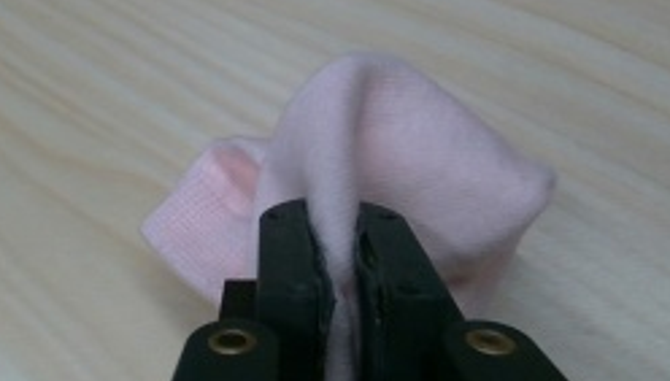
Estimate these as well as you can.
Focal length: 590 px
Is it point (x=336, y=9) or point (x=133, y=341) that's closer to the camera? Answer: The nearer one is point (x=133, y=341).
How far would I have to move to get from point (x=55, y=260) to point (x=1, y=371) in a straight line? Answer: Best guess: 0.031 m.
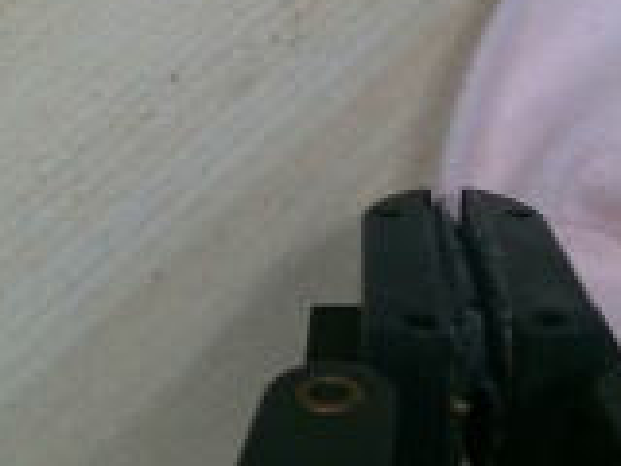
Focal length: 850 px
How far would I have to move to get from point (x=64, y=99) to point (x=211, y=308) in a straight line? Answer: Best guess: 0.037 m.
